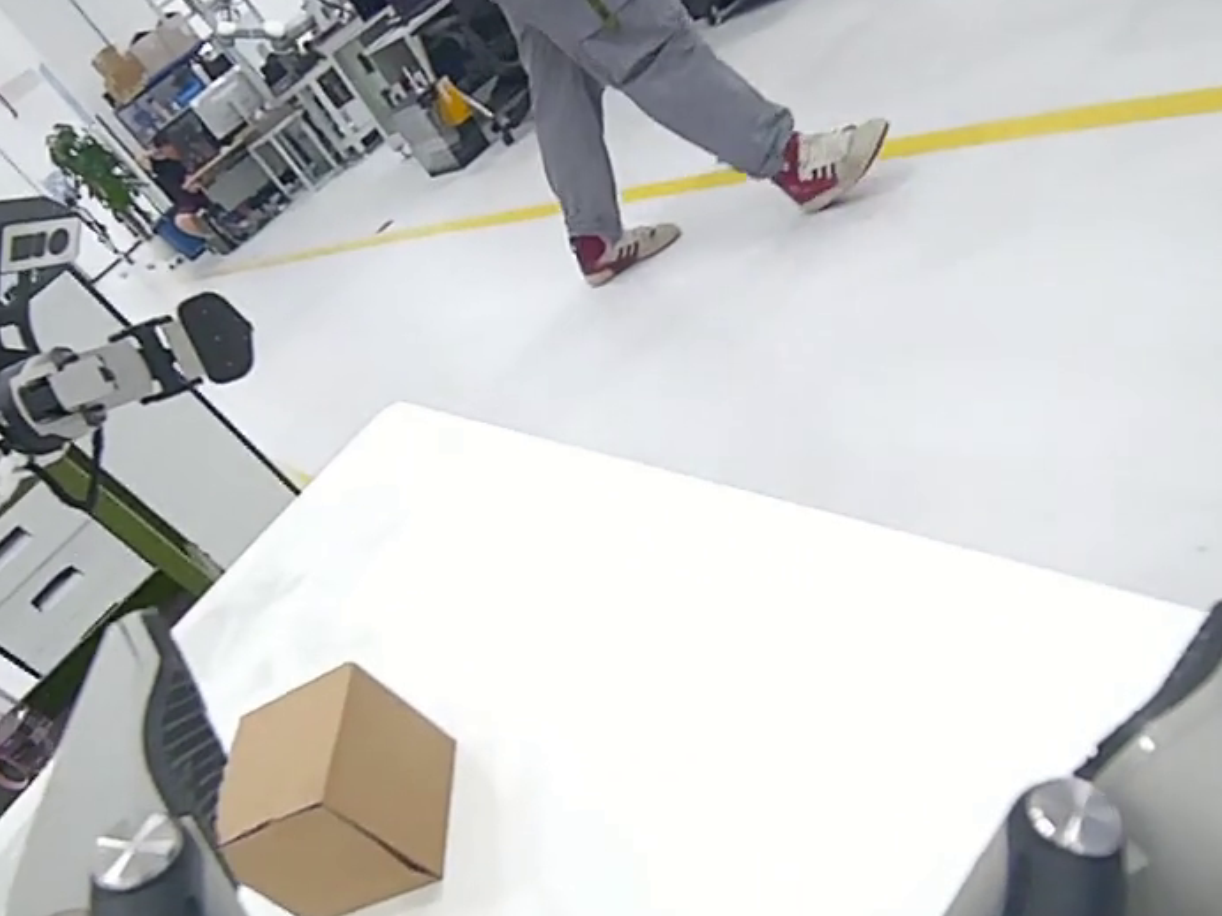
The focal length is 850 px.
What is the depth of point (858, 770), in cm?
32.2
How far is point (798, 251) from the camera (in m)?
1.99
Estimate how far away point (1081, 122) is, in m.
1.74
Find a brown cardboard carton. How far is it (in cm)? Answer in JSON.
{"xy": [335, 789], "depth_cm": 36.9}
